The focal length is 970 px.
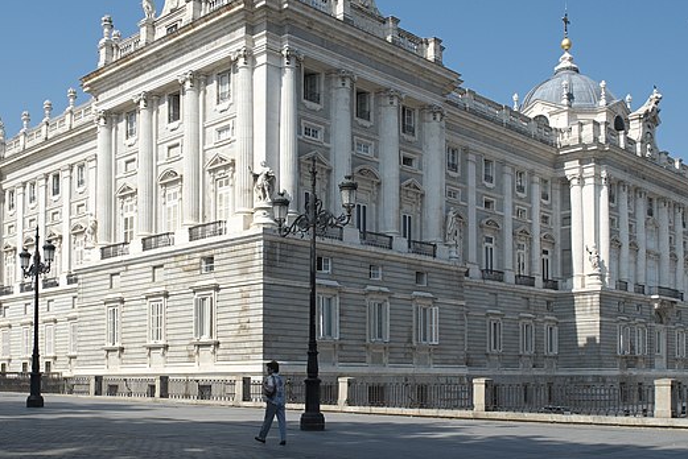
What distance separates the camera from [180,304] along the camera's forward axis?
45.6 meters

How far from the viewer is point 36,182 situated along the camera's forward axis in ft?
229

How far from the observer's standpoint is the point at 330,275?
44.5 metres

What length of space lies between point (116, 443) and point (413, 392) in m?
25.3

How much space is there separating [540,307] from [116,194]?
3001cm

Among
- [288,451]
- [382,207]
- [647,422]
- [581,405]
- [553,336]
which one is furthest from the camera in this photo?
[553,336]

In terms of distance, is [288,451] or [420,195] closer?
[288,451]

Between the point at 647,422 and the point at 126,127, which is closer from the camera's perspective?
the point at 647,422

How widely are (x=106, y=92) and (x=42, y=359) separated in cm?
2169

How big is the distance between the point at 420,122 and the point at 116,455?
3722 centimetres

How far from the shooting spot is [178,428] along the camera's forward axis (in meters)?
24.6

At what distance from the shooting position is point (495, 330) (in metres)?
61.8

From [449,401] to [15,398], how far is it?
1899 centimetres

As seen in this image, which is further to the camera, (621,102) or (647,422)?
(621,102)

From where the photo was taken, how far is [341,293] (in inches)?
1769

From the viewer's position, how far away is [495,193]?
209ft

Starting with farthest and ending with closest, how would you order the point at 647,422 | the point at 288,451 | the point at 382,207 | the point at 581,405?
the point at 382,207, the point at 581,405, the point at 647,422, the point at 288,451

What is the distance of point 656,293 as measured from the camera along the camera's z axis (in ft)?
240

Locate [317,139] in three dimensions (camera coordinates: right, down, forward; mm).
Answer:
(-1253, -4304, 45789)

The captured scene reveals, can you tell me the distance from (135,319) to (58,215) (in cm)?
2142

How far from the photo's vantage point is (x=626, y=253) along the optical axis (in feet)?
228

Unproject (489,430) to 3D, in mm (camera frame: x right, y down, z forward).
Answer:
(3751, 5193, 25022)

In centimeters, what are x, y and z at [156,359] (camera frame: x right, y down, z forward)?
(-904, 626, 4680)
